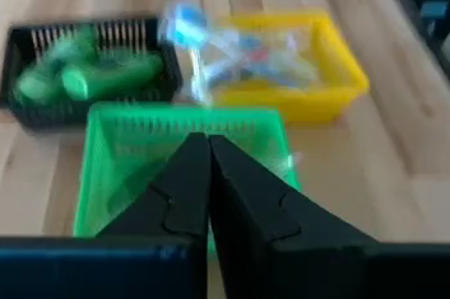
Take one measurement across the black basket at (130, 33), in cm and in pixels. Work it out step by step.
Physical size ≈ 15.6 cm
Edges: (2, 80), (177, 65)
Size in the image = √((177 − 2)² + (80 − 65)²) = 176 px
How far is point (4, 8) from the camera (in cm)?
51.4
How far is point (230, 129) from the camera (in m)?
0.35
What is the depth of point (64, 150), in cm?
37.3
